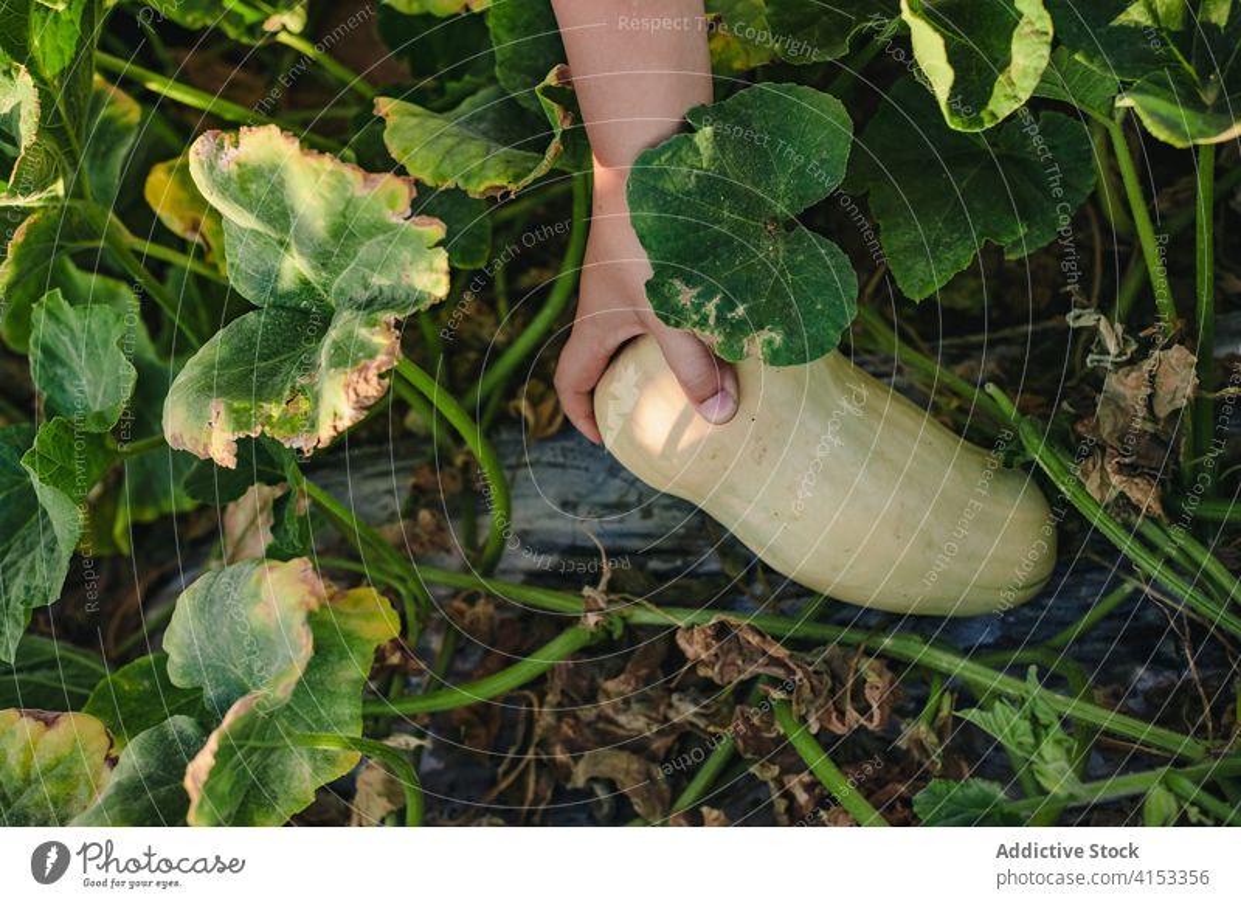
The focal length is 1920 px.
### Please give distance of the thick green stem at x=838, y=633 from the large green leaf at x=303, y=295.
I'd say 31.6 centimeters.

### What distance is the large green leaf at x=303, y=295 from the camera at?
Looks like 89.3 centimeters.

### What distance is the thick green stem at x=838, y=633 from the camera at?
It's about 97.3 centimeters away.

